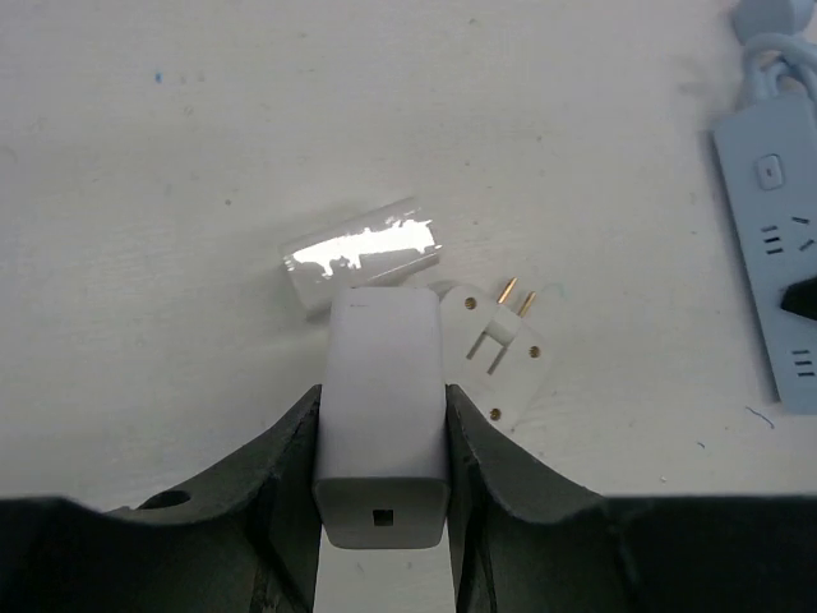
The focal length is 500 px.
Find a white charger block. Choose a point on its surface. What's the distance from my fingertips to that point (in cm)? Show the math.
Where the fingertips would meet: at (389, 393), depth ≈ 14.8 cm
White charger block: at (381, 488), depth ≈ 11.7 cm
Ahead = object depth − fingertip depth = 11.7 − 14.8 = -3.1 cm
Right of the fingertips ≈ 0.0 cm
Down from the fingertips ≈ 1.8 cm
Distance = √(ahead² + right² + down²) = √((-3.1)² + 0.0² + 1.8²) = 3.6 cm
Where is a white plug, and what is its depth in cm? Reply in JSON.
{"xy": [494, 356], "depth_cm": 23.6}
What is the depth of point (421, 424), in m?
0.123
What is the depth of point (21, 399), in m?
0.201
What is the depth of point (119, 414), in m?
0.210
